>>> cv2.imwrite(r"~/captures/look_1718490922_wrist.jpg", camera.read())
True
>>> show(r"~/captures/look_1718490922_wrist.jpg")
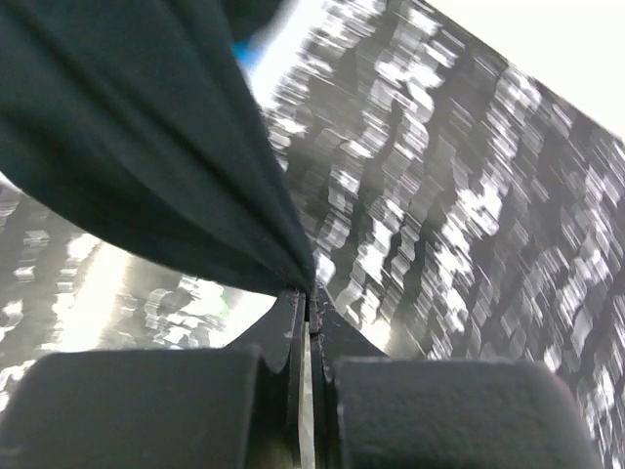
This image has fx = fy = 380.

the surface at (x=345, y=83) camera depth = 0.420 metres
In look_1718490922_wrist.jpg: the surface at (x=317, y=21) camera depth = 0.407 metres
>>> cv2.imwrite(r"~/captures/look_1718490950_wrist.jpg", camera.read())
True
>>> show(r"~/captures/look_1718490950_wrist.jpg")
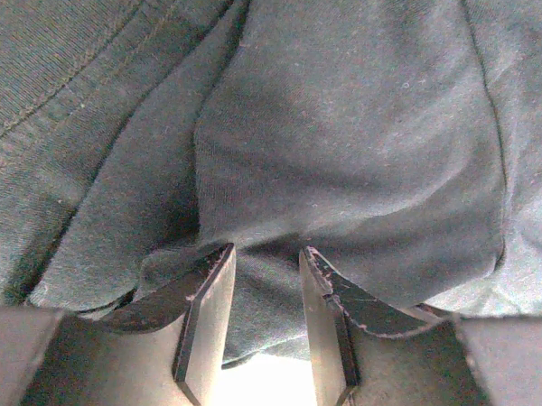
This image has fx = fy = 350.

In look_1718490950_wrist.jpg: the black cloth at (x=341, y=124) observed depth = 0.125 metres
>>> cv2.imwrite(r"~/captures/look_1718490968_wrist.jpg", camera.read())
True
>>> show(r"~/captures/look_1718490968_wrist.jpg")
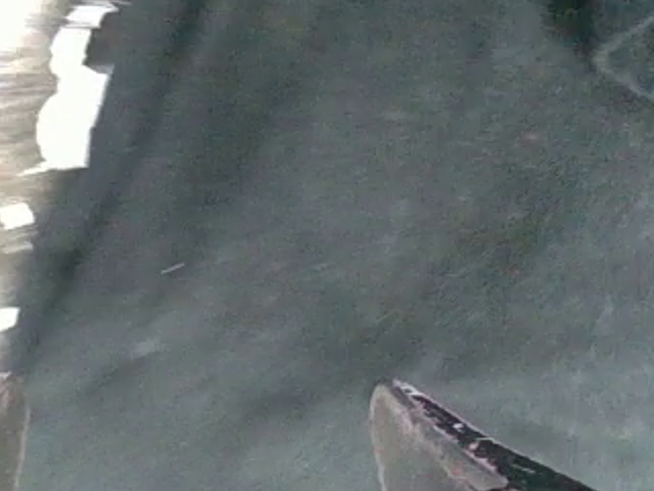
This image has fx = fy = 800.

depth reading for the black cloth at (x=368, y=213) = 0.159 metres
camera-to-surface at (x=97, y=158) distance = 0.146 metres
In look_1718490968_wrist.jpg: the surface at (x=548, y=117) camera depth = 0.156 metres
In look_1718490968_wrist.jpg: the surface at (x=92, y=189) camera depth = 0.149 metres
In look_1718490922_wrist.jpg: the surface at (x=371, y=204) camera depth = 0.437 metres
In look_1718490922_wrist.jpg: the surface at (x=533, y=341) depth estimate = 0.520 metres
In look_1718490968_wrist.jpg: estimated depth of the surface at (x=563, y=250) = 0.169 metres
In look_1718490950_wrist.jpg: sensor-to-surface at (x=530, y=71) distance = 0.145 metres
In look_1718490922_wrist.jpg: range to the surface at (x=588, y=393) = 0.557 metres
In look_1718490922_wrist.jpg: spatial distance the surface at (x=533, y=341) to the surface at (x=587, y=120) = 0.318 metres
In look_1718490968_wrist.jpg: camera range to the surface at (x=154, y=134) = 0.146 metres
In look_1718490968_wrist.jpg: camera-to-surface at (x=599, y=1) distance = 0.147 metres
